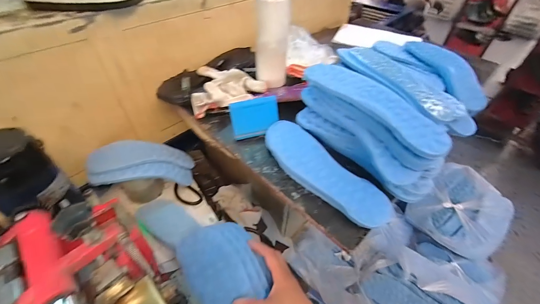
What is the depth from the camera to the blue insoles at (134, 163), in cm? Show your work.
Edges: (86, 163), (194, 163)
Real size parallel to the image plane ~ 25.7 cm
Size in pixels = 194 - 86 = 108 px
Focal length ~ 250 px
Depth = focal length * real size / size in pixels = 250 * 25.7 / 108 = 59.5 cm
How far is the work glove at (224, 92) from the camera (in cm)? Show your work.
Edges: (192, 111), (265, 83)
Real size parallel to the image plane ~ 18.6 cm
Size in pixels = sqrt((265 - 192)**2 + (111 - 83)**2) = 78 px
Depth = focal length * real size / size in pixels = 250 * 18.6 / 78 = 59.6 cm
